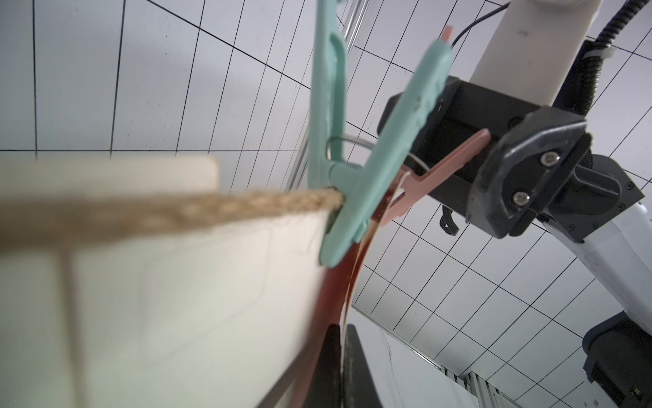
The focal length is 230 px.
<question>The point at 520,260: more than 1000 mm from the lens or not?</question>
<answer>no</answer>
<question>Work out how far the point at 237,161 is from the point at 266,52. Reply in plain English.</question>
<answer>roughly 193 mm</answer>
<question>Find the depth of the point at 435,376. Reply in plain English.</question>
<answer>Estimated at 577 mm.</answer>
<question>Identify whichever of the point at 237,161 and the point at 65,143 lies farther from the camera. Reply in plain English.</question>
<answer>The point at 237,161 is deeper.</answer>
